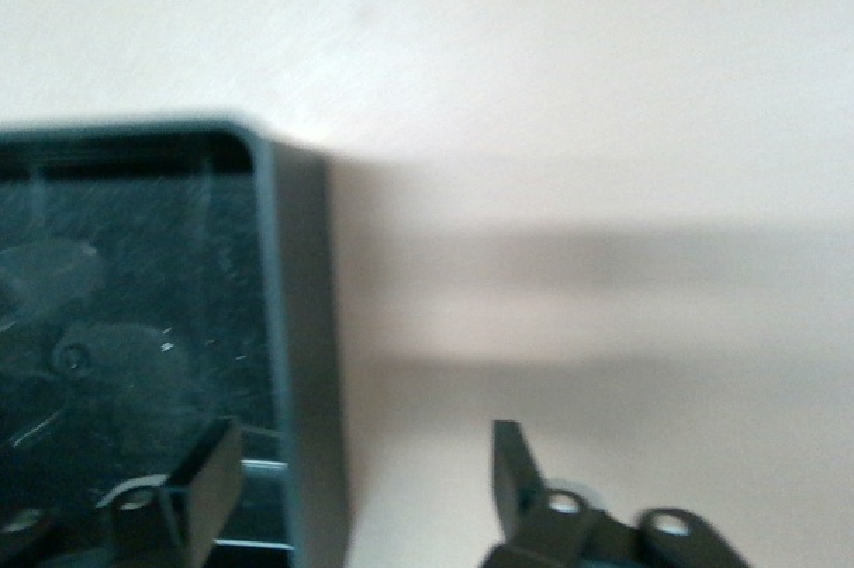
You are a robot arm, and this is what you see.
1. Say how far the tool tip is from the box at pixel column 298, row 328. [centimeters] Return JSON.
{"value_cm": 5.0}
